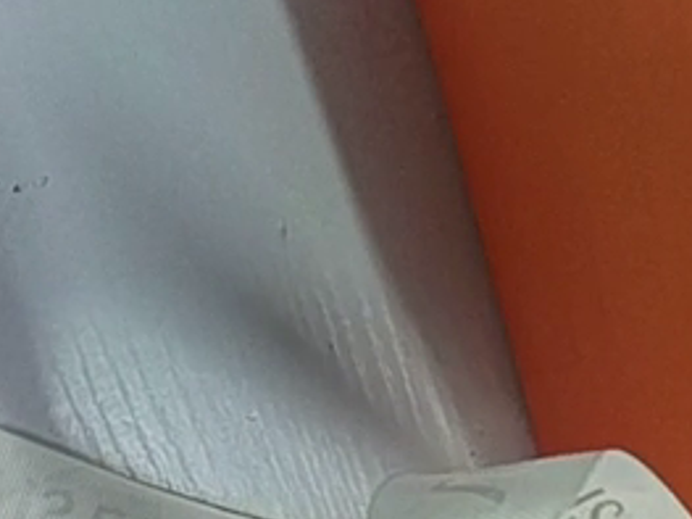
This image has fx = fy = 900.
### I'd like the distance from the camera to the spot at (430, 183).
approximately 21.5 cm

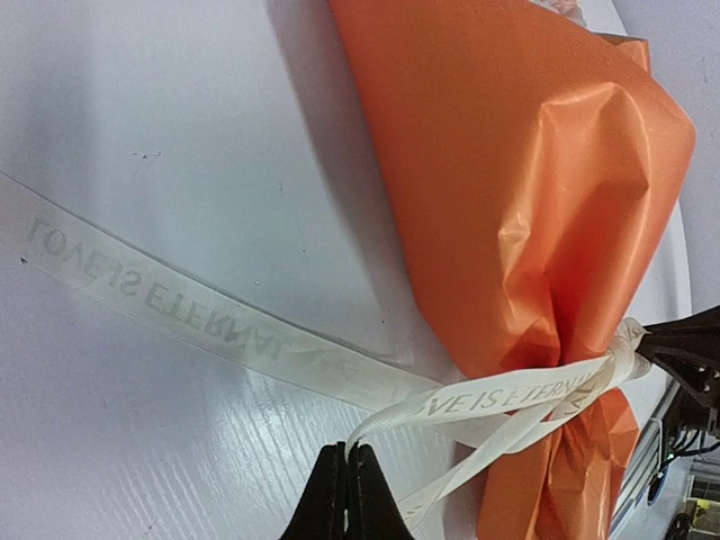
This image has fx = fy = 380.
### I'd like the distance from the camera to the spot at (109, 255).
approximately 12.5 cm

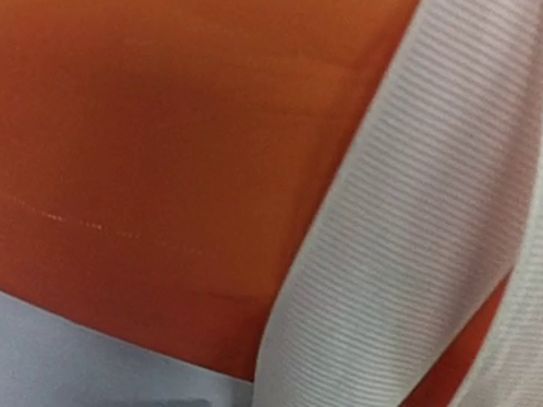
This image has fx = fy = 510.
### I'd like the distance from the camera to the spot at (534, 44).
approximately 4.7 cm

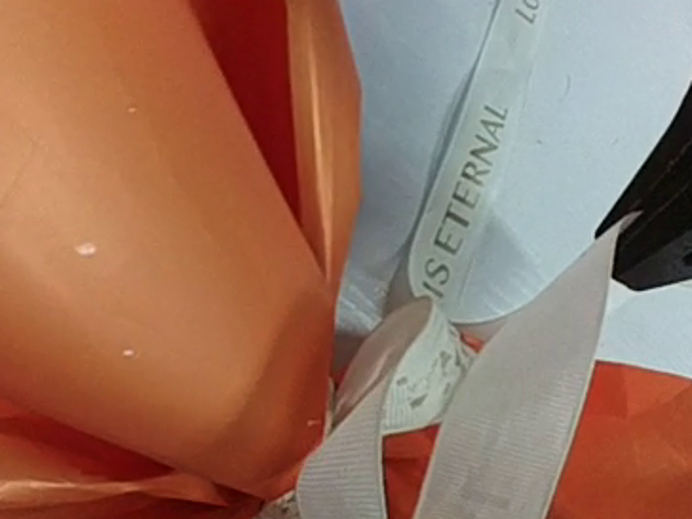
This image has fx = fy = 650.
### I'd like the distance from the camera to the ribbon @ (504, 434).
approximately 11.1 cm

